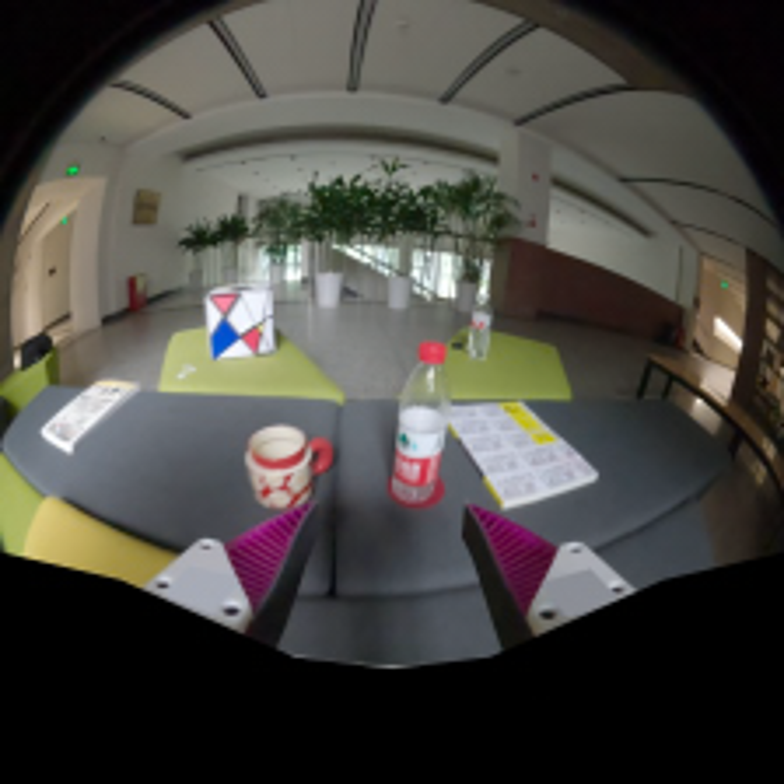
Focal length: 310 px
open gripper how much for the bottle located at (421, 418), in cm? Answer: approximately 5.8 cm
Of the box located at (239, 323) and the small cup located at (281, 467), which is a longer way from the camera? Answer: the box
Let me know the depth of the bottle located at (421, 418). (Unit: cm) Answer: approximately 37.2 cm
